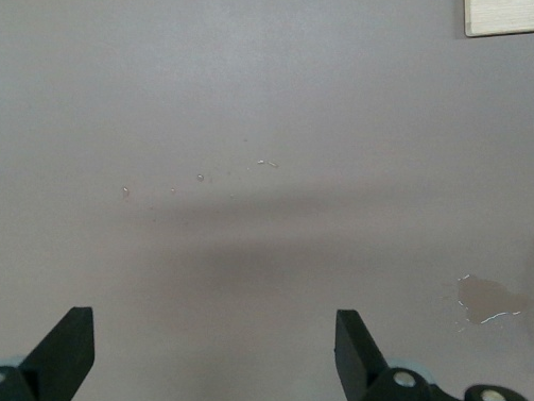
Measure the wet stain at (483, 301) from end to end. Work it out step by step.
True size ≈ 8.7 cm
Endpoints: (459, 295), (520, 312)
Apparent size = √((520 − 459)² + (312 − 295)²) = 63 px
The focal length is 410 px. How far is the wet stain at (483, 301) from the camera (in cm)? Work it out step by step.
Distance = focal length × true size ÷ apparent size = 410 × 8.7 ÷ 63 = 56.6 cm
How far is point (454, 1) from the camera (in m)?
0.503
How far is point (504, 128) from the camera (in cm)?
52.3
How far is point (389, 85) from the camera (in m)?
0.521
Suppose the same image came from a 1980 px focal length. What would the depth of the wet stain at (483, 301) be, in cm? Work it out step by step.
Distance = focal length × true size ÷ apparent size = 1980 × 8.7 ÷ 63 = 273.4 cm
